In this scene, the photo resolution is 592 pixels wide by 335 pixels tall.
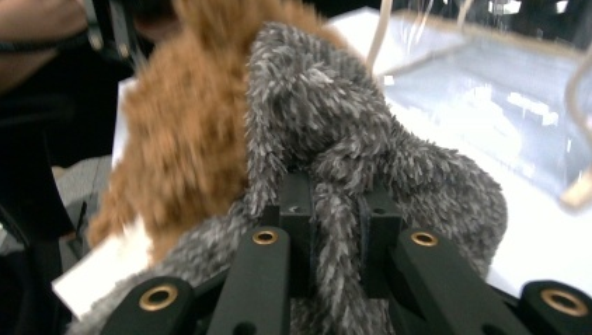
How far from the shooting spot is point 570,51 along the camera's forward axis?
1.142 feet

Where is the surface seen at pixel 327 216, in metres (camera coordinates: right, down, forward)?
(0.009, 0.013, 0.082)

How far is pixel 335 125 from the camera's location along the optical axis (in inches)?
3.57

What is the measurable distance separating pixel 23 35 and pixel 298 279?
1.313ft

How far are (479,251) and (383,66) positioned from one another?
352mm

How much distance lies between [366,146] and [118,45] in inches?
9.66

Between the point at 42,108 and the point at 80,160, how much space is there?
1.02m

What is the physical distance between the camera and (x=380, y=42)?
330 mm

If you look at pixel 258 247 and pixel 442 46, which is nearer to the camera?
pixel 258 247

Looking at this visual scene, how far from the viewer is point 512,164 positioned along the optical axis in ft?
0.77

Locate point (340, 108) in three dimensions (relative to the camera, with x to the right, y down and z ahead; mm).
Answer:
(13, -17, 90)

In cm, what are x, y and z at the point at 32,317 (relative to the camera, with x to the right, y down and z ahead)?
(-24.1, 13.8, 27.9)

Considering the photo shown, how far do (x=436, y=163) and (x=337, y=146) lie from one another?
3.2cm

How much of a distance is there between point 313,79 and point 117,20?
9.30 inches

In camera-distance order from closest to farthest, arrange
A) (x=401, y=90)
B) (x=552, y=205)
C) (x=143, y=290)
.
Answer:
1. (x=143, y=290)
2. (x=552, y=205)
3. (x=401, y=90)

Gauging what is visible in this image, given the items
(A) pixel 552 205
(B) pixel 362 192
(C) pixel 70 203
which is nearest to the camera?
(B) pixel 362 192

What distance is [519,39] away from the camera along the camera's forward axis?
0.38m

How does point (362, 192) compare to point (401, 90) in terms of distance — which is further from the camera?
point (401, 90)

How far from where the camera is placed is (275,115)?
3.59 inches

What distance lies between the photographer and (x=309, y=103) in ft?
0.30

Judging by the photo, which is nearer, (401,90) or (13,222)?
(401,90)

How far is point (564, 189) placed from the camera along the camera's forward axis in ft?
0.68

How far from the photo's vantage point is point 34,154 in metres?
0.42
